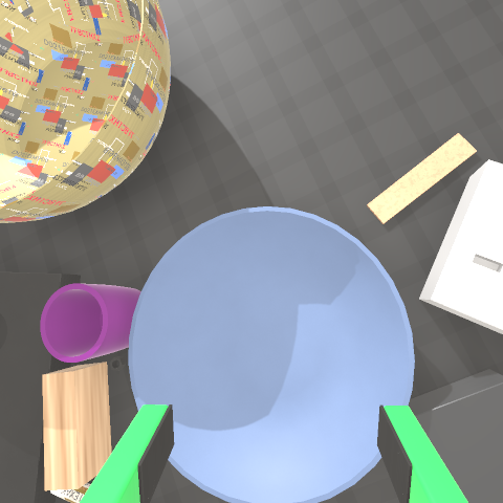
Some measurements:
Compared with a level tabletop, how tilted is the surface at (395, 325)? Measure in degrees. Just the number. 54
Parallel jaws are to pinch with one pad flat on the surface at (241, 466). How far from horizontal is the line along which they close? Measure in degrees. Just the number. 44
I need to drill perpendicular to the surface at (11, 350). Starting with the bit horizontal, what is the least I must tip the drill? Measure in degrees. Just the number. 90
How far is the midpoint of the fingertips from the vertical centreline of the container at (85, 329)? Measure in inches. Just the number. 5.8
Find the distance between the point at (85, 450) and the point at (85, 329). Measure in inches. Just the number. 3.3
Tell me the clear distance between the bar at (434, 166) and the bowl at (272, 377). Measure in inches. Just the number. 1.6
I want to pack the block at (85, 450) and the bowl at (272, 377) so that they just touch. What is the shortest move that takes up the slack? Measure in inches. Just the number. 1.8
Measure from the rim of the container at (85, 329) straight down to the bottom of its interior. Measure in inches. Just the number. 1.9
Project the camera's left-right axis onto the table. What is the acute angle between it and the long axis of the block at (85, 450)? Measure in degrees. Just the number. 83
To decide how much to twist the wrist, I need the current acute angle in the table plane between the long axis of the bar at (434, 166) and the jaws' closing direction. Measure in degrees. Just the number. 38
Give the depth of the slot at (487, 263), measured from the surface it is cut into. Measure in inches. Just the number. 0.2
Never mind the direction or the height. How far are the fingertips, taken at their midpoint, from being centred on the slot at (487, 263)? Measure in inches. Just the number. 5.6
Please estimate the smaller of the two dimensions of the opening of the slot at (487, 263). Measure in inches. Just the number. 0.2
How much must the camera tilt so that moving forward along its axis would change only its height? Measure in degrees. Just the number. 18
